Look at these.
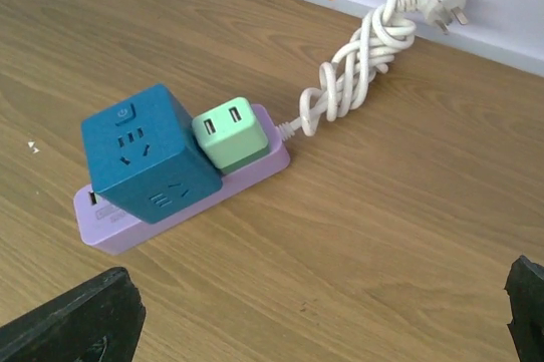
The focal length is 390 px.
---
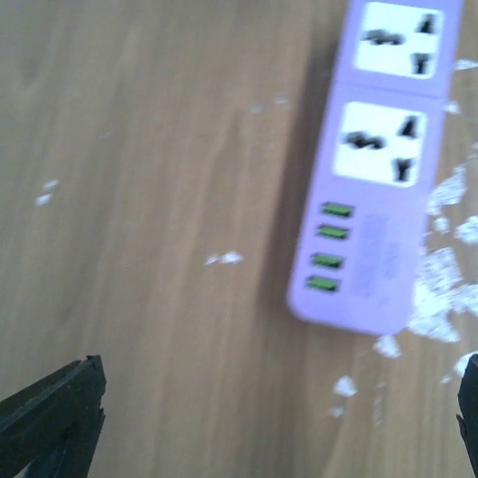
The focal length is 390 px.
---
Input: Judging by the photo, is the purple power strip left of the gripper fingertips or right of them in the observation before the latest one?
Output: Left.
